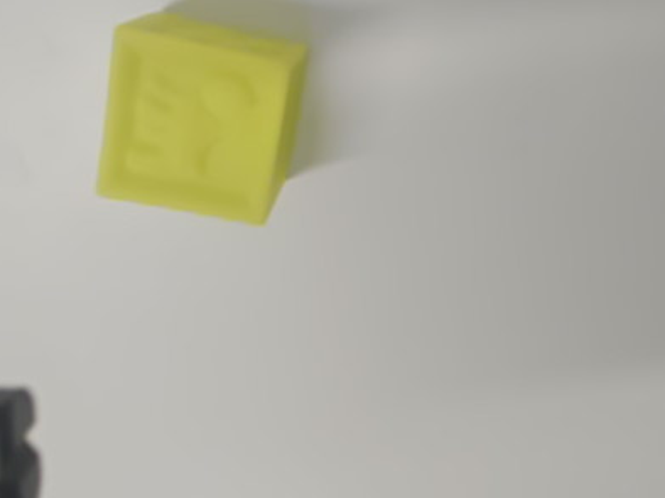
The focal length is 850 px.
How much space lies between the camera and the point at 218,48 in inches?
10.58

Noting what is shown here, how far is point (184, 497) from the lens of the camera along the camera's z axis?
37.7 centimetres

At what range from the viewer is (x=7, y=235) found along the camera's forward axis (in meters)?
0.343

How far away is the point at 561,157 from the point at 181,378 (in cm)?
17.6

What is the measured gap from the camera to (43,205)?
33.7 centimetres

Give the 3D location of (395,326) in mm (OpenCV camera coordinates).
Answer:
(25, 31, 344)

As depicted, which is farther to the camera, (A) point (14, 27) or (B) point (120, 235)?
(B) point (120, 235)

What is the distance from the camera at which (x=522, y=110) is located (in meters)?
0.311

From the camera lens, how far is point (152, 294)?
347 mm

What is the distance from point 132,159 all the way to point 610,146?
17.2cm

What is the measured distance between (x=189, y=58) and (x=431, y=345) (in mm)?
151

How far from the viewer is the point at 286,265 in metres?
0.338

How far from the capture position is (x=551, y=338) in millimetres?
340

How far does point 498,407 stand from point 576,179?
0.100m

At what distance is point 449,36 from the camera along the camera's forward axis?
0.998 feet

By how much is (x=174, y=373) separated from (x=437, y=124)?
148 mm

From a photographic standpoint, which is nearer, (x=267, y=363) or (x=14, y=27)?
(x=14, y=27)

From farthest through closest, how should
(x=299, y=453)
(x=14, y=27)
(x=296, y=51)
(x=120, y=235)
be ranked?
1. (x=299, y=453)
2. (x=120, y=235)
3. (x=14, y=27)
4. (x=296, y=51)

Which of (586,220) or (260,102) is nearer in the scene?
(260,102)

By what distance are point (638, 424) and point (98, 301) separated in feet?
0.734

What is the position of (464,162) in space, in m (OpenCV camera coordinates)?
(0.050, -0.033, 0.319)

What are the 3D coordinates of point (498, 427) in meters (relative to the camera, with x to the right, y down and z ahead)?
(0.069, 0.074, 0.355)

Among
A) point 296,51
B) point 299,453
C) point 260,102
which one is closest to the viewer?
point 260,102
